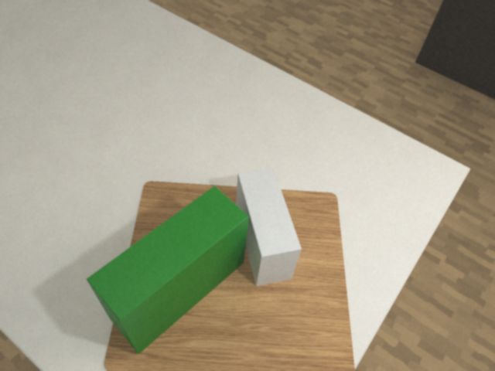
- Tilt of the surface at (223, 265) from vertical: 0°
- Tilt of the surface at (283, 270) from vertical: 0°
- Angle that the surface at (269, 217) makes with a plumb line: 90°
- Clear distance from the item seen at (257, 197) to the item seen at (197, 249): 0.8 cm
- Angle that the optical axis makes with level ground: 54°
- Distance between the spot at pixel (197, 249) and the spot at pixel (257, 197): 12.3 cm
